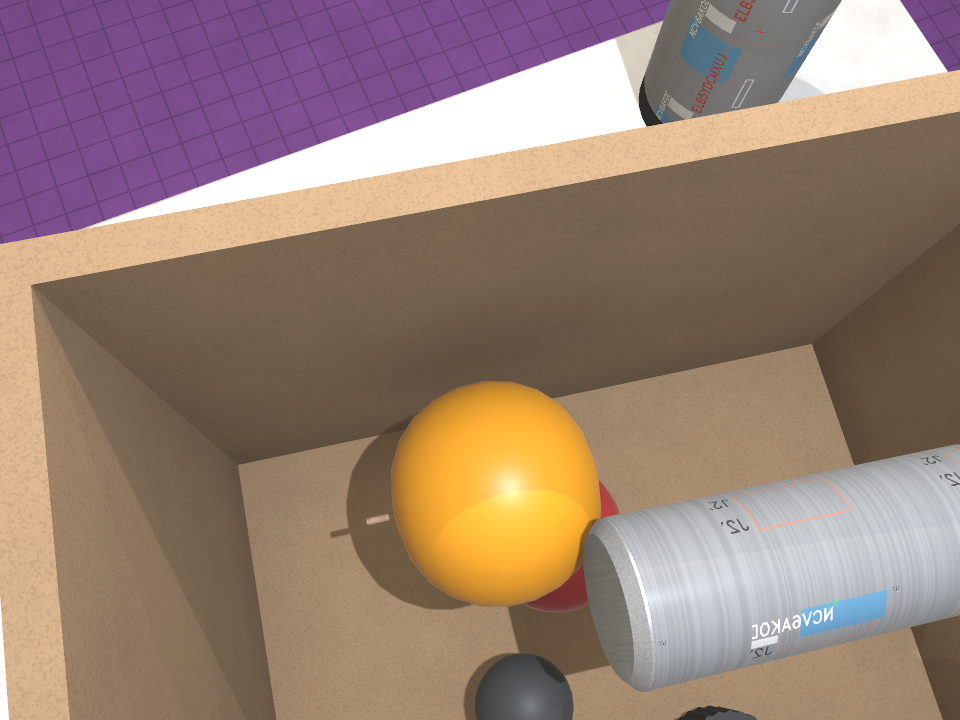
**Question:** So how far away from us is the spot at pixel (69, 371) in this picture?
A: 14.8 cm
B: 21.9 cm
**Answer:** B

**Question:** Say how far the ball seen at (523, 690) is from the spot at pixel (918, 224).
A: 10.8 cm
B: 45.4 cm
C: 22.2 cm
D: 93.0 cm
**Answer:** C

**Question:** distance camera the ball seen at (523, 690)
A: 18.6 cm
B: 35.2 cm
**Answer:** B

**Question:** If I'm looking through this camera, how far away is the spot at pixel (406, 91)?
A: 117.9 cm
B: 59.8 cm
C: 30.4 cm
D: 232.2 cm
**Answer:** A

**Question:** which of the spot at pixel (918, 224) and the spot at pixel (226, 55) does the camera see from farther away
A: the spot at pixel (226, 55)
B: the spot at pixel (918, 224)
**Answer:** A

**Question:** What's the depth to the spot at pixel (106, 277)?
A: 11.5 cm
B: 38.3 cm
C: 6.3 cm
D: 21.0 cm
**Answer:** D

